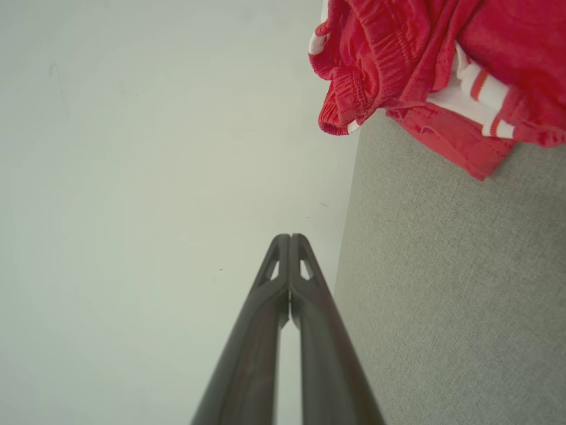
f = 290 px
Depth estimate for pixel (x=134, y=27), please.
18.3 inches.
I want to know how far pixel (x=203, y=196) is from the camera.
24.0 inches.
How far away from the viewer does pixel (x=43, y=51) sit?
18.4 inches.
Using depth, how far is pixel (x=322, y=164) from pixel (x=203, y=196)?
10.1 inches.
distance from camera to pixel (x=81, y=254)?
26.2 inches.
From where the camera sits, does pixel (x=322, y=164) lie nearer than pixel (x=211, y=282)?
Yes.
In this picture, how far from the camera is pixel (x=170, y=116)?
21.0 inches.
